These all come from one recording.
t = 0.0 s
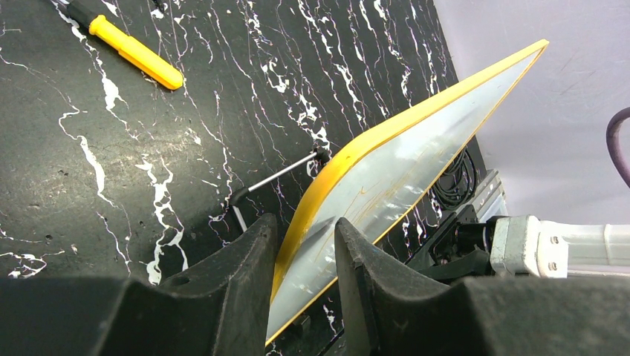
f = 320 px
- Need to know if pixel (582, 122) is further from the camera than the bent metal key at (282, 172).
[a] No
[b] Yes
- b
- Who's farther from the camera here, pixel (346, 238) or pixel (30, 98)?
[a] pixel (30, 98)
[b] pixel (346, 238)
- a
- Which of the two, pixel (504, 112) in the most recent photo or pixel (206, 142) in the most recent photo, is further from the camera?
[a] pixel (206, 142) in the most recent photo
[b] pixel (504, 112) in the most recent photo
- b
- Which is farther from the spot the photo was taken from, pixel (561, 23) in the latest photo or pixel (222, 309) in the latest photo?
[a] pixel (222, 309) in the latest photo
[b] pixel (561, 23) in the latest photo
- b
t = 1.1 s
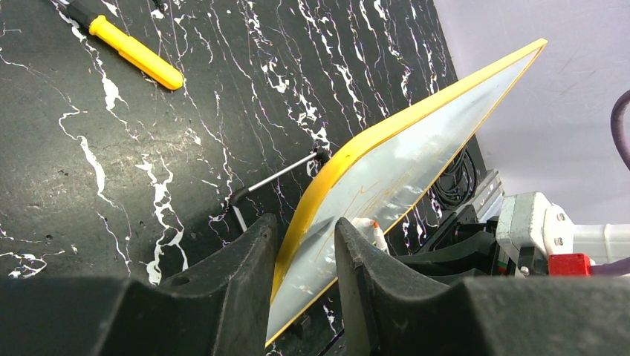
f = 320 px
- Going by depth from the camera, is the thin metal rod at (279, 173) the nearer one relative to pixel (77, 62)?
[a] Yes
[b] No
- b
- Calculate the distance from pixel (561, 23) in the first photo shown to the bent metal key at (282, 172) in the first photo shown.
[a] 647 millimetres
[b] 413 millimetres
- a
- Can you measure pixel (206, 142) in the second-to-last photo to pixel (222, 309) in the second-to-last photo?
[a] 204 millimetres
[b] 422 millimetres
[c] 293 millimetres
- c
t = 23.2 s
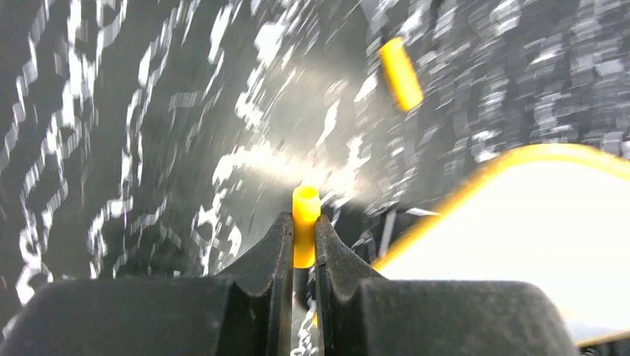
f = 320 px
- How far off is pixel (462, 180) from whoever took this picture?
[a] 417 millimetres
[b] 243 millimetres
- a
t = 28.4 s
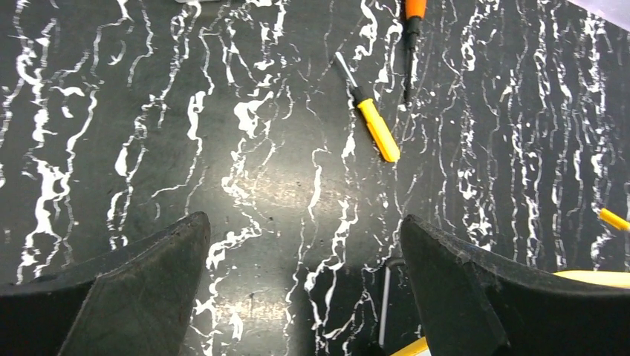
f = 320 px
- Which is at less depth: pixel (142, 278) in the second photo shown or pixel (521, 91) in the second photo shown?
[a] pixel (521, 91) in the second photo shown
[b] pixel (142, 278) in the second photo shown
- b
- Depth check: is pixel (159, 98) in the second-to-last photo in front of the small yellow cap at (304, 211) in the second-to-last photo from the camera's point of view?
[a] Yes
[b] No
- b
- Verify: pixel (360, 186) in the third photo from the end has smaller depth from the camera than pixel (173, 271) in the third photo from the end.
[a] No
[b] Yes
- b
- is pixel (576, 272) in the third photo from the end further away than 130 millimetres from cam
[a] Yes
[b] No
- a
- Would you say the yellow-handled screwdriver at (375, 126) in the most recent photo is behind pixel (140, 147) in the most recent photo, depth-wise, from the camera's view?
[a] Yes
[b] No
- a
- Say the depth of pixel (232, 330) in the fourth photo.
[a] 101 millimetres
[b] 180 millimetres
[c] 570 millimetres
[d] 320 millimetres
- d
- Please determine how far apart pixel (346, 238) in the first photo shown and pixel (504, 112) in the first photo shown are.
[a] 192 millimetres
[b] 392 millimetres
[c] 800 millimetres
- c
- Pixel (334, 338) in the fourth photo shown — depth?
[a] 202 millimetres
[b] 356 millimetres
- b
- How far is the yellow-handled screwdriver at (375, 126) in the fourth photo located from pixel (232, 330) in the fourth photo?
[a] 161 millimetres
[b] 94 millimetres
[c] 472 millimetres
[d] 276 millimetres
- d
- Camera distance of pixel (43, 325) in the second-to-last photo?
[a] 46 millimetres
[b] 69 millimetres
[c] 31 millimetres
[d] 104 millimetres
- c
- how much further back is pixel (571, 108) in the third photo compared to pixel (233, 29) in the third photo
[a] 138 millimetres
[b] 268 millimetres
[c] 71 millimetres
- a
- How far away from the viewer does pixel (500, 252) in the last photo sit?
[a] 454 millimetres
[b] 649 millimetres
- a
